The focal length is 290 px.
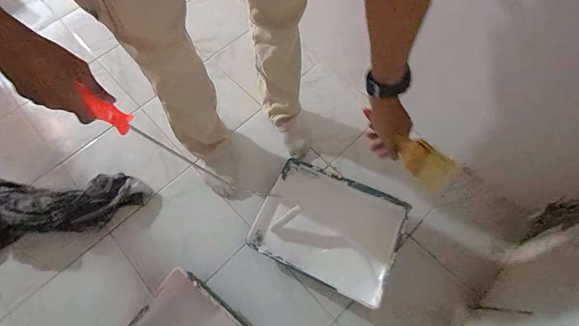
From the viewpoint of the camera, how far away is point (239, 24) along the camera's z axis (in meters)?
1.211

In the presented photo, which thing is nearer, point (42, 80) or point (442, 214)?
point (42, 80)

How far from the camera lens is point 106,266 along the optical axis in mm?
816

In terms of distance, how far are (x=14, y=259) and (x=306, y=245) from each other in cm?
81.0

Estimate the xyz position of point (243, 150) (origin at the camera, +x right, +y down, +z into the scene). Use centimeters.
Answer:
(-13.9, -3.7, 88.8)

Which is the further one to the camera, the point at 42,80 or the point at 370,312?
the point at 370,312

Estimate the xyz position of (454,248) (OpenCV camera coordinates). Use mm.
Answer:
(449, 234, 794)

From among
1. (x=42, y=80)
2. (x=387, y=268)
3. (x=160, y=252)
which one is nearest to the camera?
(x=42, y=80)

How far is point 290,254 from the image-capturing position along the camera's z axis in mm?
747

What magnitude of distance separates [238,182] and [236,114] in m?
0.314

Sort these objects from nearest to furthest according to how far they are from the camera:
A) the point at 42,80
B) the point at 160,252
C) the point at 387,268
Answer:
the point at 42,80 < the point at 387,268 < the point at 160,252

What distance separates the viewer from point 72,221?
808mm

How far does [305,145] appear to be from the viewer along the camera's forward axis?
926 millimetres

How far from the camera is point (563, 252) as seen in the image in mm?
650

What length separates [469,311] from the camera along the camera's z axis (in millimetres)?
730

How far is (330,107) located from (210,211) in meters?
0.494

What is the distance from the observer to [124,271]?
0.798 meters

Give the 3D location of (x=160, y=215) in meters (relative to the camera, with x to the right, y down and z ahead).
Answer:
(-0.376, 0.155, 0.854)

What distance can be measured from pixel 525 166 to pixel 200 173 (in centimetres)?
93.2

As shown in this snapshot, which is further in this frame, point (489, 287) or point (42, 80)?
point (489, 287)

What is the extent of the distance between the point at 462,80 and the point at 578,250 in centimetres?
45.1

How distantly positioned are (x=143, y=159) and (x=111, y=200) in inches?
5.98

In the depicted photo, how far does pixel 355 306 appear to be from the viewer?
0.752m
